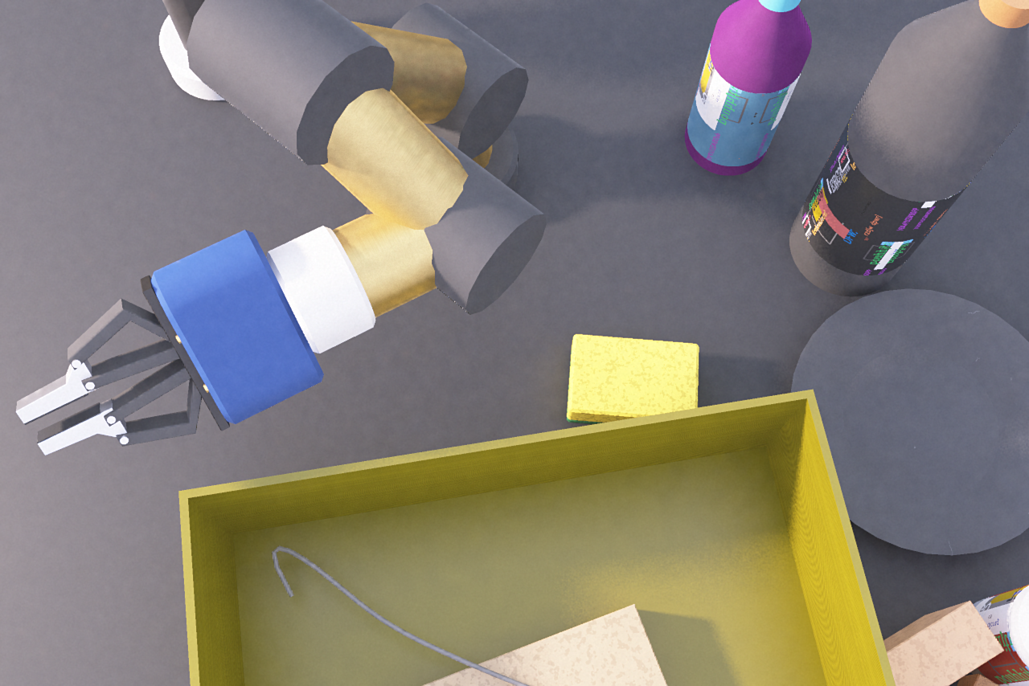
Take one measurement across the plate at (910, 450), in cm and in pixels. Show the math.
Actual size ≈ 19.7 cm
Endpoints: (910, 289), (910, 549)
Size in pixels = 549 - 289 = 260 px
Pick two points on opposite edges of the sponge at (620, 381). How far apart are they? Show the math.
Actual size ≈ 9.3 cm
Endpoints: (569, 378), (697, 386)
Size in pixels = sqrt((697 - 569)^2 + (386 - 378)^2) = 128 px
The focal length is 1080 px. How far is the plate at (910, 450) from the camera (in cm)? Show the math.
Depth = focal length * actual size / size in pixels = 1080 * 19.7 / 260 = 81.8 cm
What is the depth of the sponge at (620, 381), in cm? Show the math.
Depth = focal length * actual size / size in pixels = 1080 * 9.3 / 128 = 78.5 cm
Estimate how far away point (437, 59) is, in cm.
68.5
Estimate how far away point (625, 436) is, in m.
0.697
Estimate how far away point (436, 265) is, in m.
0.632
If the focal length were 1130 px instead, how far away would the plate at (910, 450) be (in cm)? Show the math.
Depth = focal length * actual size / size in pixels = 1130 * 19.7 / 260 = 85.6 cm
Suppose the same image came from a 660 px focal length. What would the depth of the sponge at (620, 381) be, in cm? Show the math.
Depth = focal length * actual size / size in pixels = 660 * 9.3 / 128 = 48.0 cm
